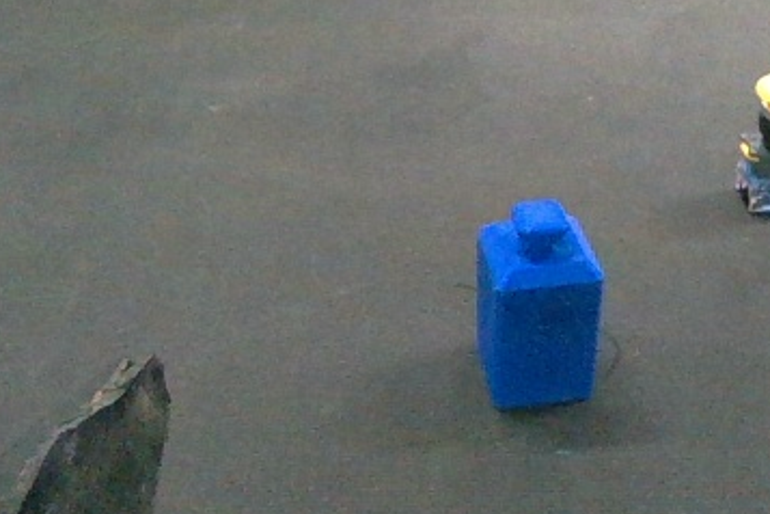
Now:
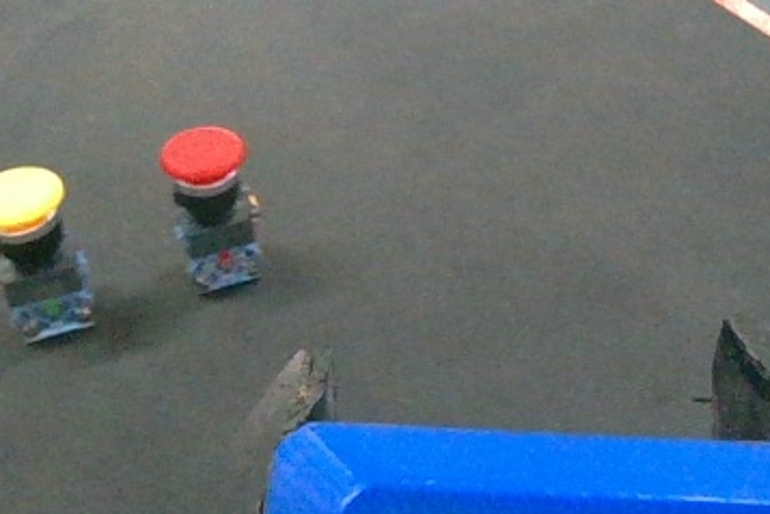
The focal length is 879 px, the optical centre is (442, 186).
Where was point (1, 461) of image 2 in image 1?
[762, 279]
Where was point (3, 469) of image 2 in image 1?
[766, 284]
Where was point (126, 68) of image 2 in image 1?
[745, 49]
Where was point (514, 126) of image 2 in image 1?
out of view
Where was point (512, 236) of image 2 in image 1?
out of view
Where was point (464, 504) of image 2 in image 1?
out of view
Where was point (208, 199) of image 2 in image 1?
out of view
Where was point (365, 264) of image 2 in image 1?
out of view
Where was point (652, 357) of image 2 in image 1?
out of view
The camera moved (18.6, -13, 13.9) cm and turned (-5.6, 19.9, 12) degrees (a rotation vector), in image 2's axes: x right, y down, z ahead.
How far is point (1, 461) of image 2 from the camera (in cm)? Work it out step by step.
Same point in image 1: (762, 279)
Lens distortion: small
Without the rotation = (762, 279) rotated by (5.6, -19.9, -12) degrees = (448, 156)
Disparity in x = 448 - 1 = 447 px
Pixels from centre = 448 - 442 = 6 px
Depth = (focal length · move right - pixels from centre · move ahead) / disparity = (879 · 18.6 - 6 · 13.9) / 447 = (16349.4 - 83.4) / 447 = 16266 / 447 = 36.4 cm
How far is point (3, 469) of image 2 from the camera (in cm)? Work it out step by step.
Same point in image 1: (766, 284)
Lens distortion: small
Without the rotation = (766, 284) rotated by (5.6, -19.9, -12) degrees = (452, 160)
Disparity in x = 452 - 3 = 449 px
Pixels from centre = 452 - 442 = 10 px
Depth = (focal length · move right - pixels from centre · move ahead) / disparity = (879 · 18.6 - 10 · 13.9) / 449 = (16349.4 - 139) / 449 = 16210.4 / 449 = 36.1 cm
